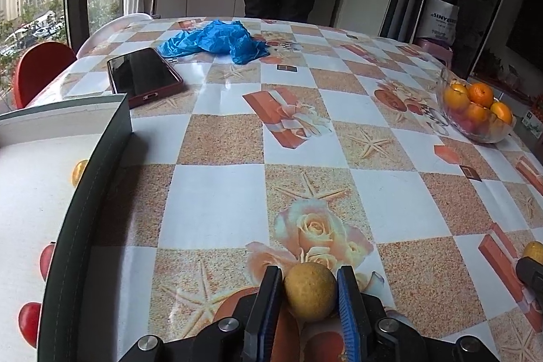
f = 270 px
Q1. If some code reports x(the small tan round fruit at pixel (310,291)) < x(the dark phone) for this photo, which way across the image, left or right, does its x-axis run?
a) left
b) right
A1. a

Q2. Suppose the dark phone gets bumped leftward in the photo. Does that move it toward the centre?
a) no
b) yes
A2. a

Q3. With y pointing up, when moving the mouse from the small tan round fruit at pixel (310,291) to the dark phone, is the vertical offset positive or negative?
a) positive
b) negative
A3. a

